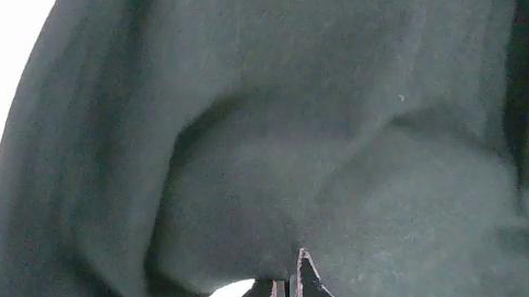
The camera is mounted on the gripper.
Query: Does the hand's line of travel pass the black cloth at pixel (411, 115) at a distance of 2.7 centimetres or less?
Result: No
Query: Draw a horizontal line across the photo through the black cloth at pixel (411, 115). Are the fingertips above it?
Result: No
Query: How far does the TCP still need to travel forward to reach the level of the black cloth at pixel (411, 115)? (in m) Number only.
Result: 0.046
